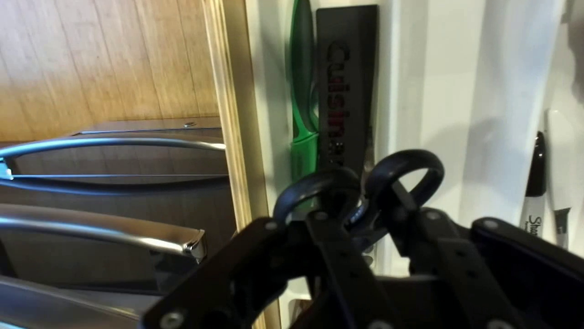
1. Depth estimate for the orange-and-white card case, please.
No orange-and-white card case in view, so I can't say.
2. Next, the distance between the surface at (x=336, y=189) and the surface at (x=321, y=175).
Approx. 1.0 cm
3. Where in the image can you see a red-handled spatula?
I'd need a view that shows the red-handled spatula, and this one doesn't.
4. Which one is closer up, the surface at (x=229, y=263) or the surface at (x=394, y=59)?
The surface at (x=229, y=263)
5. How far into the scene is the green utensil, counting from the camera?
Approx. 27.1 cm
